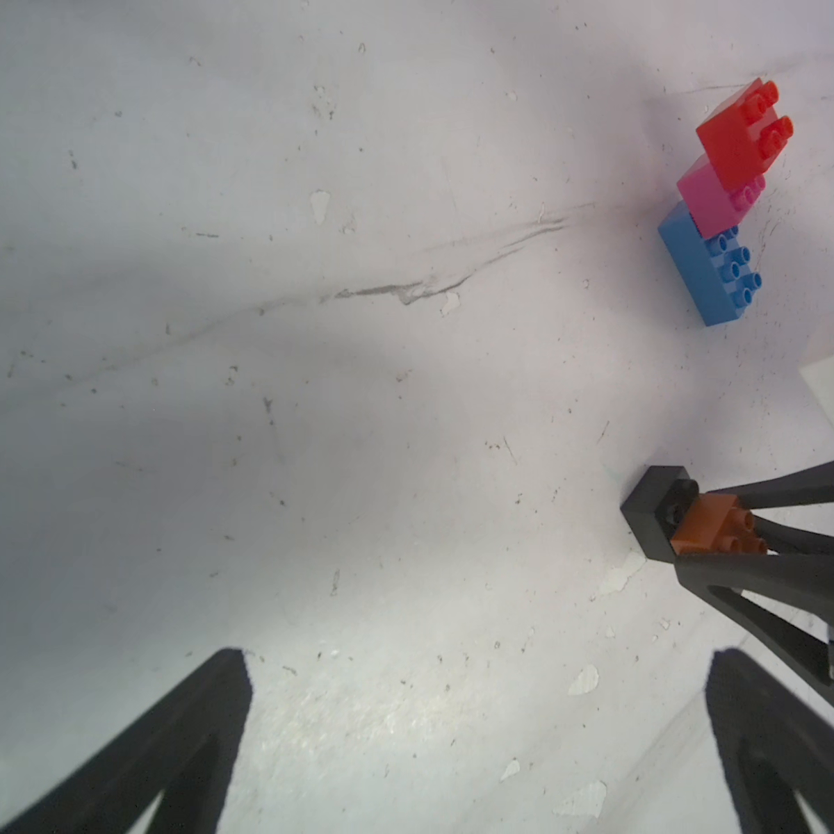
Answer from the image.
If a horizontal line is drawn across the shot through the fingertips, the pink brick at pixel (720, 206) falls above it.
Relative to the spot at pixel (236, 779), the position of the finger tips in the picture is higher.
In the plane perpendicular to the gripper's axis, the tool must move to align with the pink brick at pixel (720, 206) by 11cm to the right and 7cm up.
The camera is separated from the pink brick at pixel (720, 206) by 23cm.
